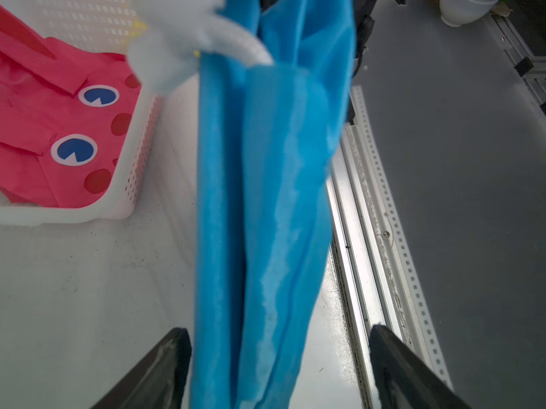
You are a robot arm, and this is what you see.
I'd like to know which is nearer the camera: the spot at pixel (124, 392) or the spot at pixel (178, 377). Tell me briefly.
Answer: Looks like the spot at pixel (124, 392).
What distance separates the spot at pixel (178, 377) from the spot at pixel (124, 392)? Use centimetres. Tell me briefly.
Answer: Just about 3.0 centimeters.
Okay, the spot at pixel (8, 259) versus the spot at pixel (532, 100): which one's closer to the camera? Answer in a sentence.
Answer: The spot at pixel (8, 259) is the nearer one.
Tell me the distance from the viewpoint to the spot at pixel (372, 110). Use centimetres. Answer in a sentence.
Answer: That's 43.5 centimeters.
